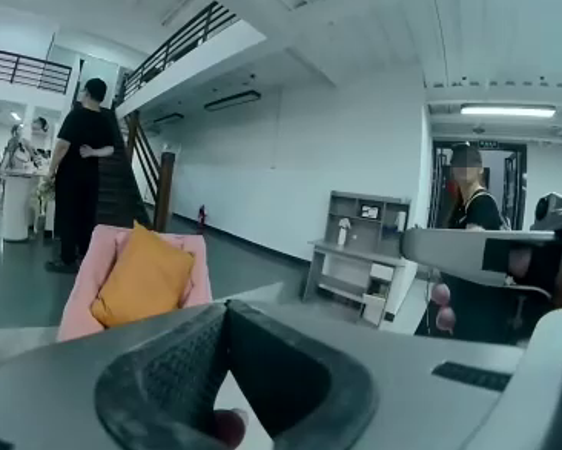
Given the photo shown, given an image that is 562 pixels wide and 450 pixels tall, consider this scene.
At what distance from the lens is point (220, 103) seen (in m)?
3.254

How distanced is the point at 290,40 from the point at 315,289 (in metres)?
2.721

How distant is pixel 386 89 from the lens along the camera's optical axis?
2.470m

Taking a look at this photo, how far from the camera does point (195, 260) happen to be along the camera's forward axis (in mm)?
1192

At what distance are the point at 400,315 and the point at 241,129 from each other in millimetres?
3602

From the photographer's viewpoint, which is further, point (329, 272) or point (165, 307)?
point (329, 272)

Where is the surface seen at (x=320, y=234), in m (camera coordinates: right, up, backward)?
(0.504, -0.121, -3.061)

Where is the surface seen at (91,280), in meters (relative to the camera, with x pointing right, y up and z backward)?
(-0.836, -0.289, -0.829)

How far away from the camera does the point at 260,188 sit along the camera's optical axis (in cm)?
361.8

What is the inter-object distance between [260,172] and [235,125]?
1.134 metres

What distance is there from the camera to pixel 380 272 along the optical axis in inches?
87.18

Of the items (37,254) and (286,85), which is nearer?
(37,254)

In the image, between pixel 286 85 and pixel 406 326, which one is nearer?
pixel 406 326

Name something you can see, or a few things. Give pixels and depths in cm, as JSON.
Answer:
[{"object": "armchair", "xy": [91, 281], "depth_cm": 82.5}, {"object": "cushion", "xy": [140, 275], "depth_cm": 92.0}]

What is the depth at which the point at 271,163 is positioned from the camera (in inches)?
137.29

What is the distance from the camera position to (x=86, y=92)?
1.250m

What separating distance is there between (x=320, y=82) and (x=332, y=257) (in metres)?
2.350

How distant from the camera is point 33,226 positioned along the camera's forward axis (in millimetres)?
1848
